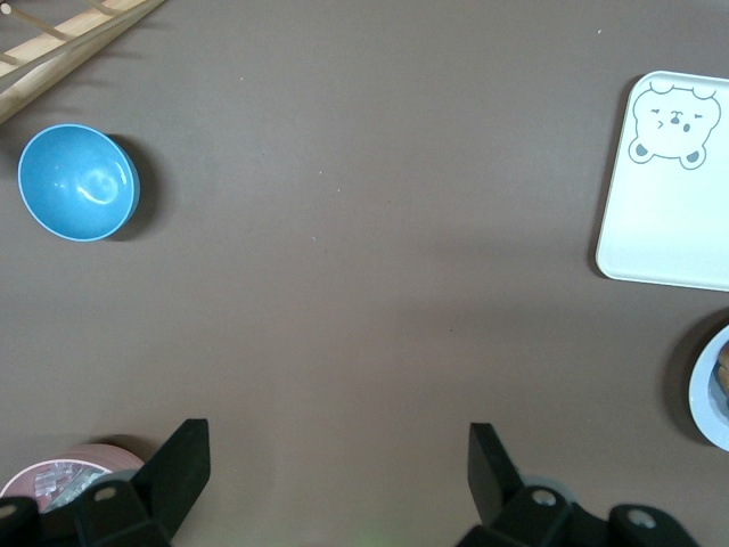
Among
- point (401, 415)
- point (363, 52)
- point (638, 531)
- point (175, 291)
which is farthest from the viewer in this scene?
point (401, 415)

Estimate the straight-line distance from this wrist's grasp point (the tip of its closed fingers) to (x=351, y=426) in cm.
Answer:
49.7

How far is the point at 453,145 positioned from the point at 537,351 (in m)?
0.309

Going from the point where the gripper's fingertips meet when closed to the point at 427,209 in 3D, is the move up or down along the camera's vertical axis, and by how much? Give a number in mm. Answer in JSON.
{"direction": "up", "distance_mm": 154}

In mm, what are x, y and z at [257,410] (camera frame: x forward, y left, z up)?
(629, 157, -189)

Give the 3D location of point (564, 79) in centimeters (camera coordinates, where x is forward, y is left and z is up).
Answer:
(55.7, -25.0, 25.4)

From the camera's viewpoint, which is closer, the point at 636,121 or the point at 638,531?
the point at 638,531

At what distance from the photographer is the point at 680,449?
65.9 cm

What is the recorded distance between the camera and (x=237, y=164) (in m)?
0.566

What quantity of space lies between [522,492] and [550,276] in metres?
0.543

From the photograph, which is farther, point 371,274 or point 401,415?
point 401,415

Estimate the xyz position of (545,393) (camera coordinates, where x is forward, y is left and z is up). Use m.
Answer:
(0.636, -0.256, -0.167)

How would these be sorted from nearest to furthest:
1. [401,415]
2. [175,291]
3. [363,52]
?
[363,52]
[175,291]
[401,415]

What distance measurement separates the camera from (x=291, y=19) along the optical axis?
53.6cm

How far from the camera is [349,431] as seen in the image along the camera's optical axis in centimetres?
63.8

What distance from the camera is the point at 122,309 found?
597 mm

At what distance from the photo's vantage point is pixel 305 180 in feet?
1.877

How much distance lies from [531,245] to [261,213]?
36.3cm

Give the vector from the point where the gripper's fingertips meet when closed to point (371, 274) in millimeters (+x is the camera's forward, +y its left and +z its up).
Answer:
(433, -15, 68)

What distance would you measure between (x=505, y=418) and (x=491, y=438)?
552 mm

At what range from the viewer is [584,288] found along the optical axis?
60.9cm

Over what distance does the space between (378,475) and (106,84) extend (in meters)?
0.642

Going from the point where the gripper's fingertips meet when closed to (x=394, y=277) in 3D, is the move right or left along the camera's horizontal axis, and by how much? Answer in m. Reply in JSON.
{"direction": "right", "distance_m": 0.046}

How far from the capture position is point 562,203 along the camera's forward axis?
23.09 inches

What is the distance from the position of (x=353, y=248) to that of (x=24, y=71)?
42.9cm

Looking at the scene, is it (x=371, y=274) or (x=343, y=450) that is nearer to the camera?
(x=371, y=274)

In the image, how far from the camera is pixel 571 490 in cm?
66.5
